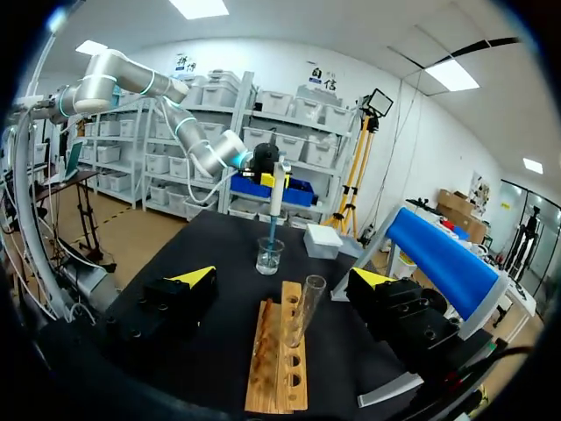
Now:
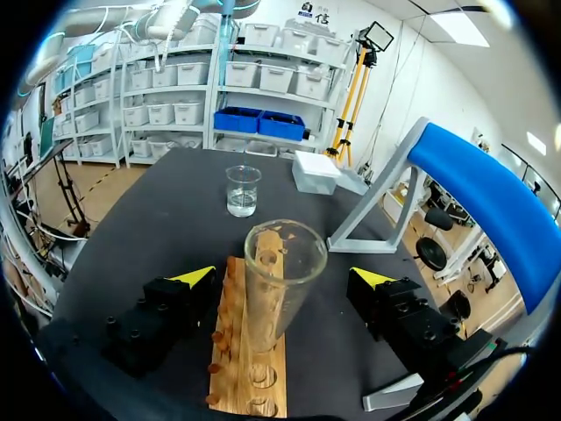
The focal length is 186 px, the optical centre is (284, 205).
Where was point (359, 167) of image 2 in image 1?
[364, 229]
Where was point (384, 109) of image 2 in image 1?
[386, 170]
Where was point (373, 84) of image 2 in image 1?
[376, 148]
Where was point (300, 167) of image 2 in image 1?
[311, 238]
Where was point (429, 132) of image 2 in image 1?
[401, 215]
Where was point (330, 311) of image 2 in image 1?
[331, 339]
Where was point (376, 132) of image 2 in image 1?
[379, 194]
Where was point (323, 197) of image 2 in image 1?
[327, 261]
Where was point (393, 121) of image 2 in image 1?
[395, 182]
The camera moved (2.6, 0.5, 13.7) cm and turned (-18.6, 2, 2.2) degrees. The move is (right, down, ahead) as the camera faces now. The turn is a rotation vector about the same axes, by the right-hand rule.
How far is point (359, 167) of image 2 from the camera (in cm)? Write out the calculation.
Match in image 1: (364, 229)
Lens distortion: too large to triangulate
Depth ~ 247.9 cm
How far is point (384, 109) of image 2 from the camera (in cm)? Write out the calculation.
Match in image 1: (386, 170)
Lens distortion: too large to triangulate
Depth ~ 192.6 cm
